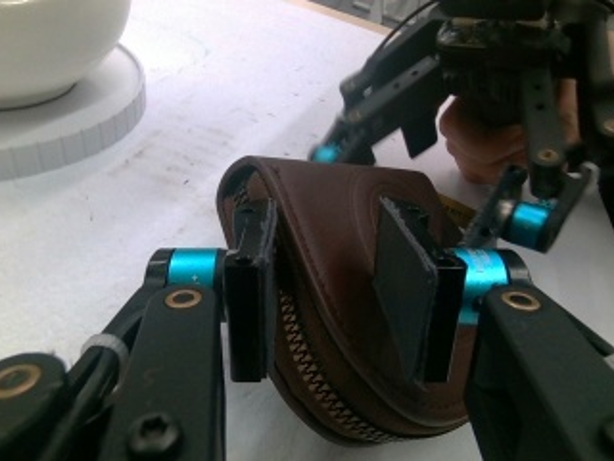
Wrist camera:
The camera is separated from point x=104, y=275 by 152 mm.
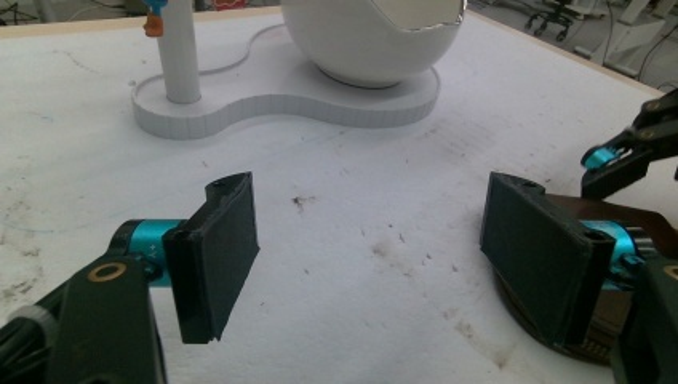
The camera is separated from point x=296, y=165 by 210 mm.
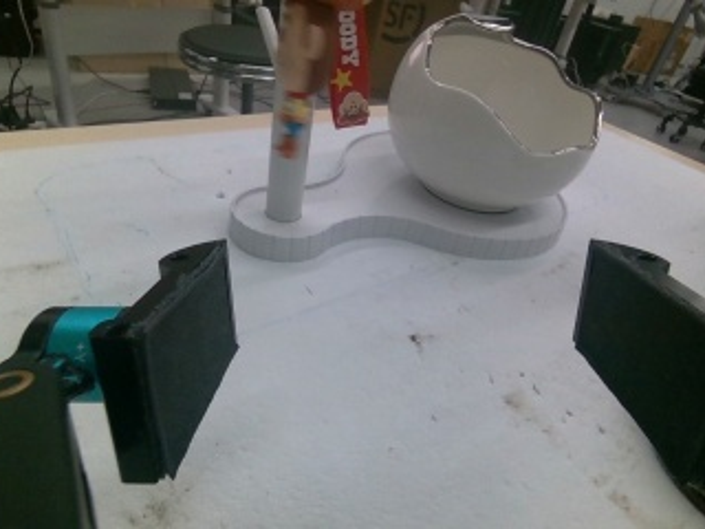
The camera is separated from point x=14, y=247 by 231 mm.
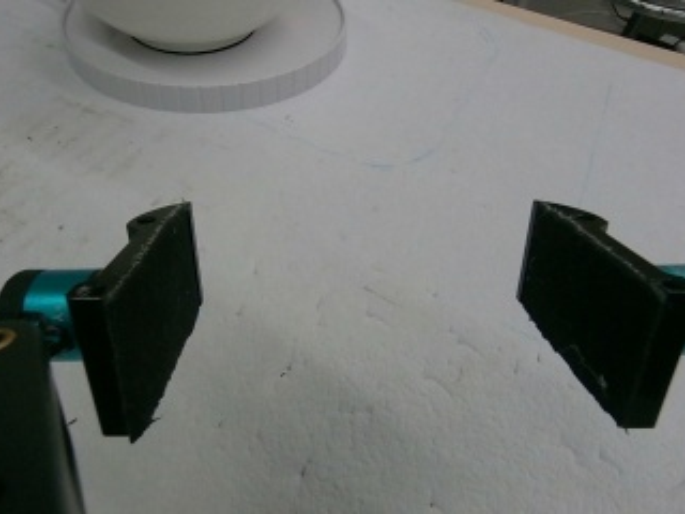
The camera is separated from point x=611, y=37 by 327 mm.
